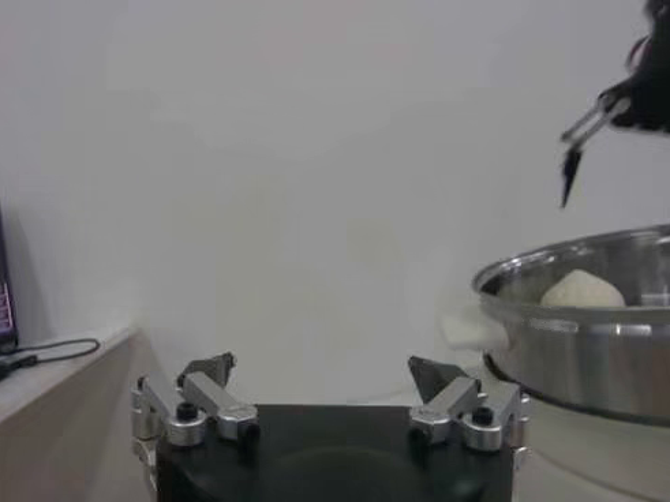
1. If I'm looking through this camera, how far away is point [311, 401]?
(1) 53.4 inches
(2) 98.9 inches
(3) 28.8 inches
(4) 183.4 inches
(3) 28.8 inches
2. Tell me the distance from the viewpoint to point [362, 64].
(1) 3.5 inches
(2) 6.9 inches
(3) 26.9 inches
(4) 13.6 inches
(3) 26.9 inches
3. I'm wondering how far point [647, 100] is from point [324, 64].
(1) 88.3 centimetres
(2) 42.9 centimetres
(2) 42.9 centimetres
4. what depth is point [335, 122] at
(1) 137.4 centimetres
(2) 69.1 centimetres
(2) 69.1 centimetres
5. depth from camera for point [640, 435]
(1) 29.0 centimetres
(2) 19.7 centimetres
(1) 29.0 centimetres
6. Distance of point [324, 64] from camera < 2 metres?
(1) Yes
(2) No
(1) Yes
